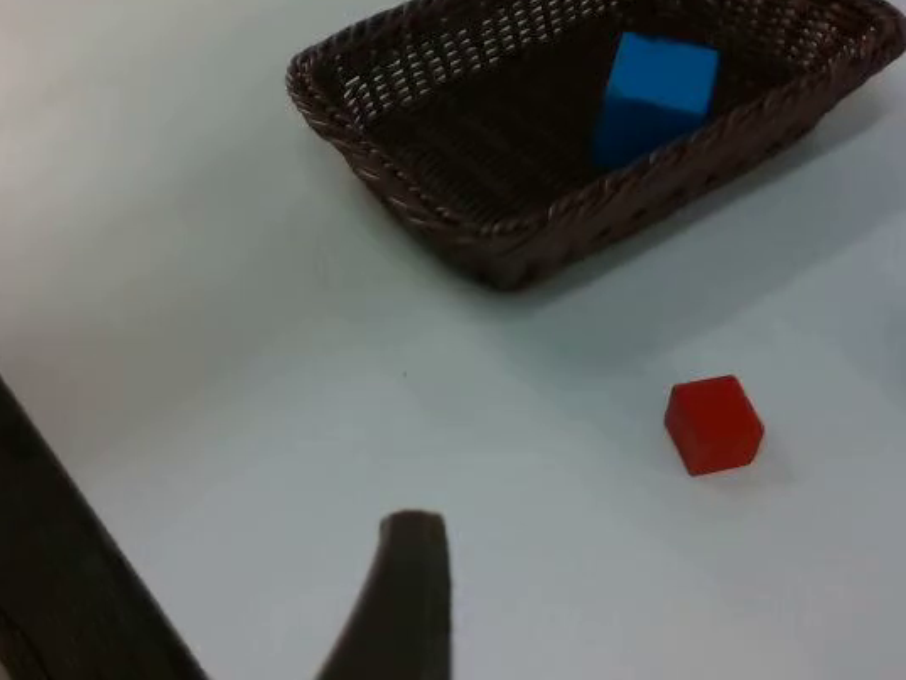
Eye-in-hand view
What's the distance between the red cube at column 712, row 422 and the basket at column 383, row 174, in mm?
187 mm
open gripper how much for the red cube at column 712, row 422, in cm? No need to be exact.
4 cm
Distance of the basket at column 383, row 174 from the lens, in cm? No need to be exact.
49 cm
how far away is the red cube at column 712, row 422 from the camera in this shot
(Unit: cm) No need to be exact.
43 cm
